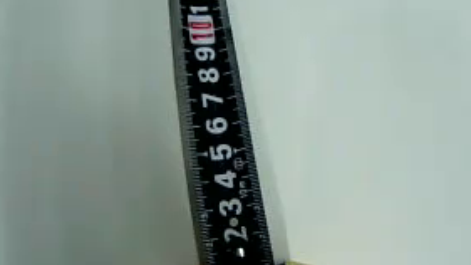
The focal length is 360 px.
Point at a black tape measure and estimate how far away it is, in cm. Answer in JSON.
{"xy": [217, 141], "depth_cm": 12.6}
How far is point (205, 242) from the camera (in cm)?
11.3
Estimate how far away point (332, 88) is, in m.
0.146
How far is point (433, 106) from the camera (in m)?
0.142
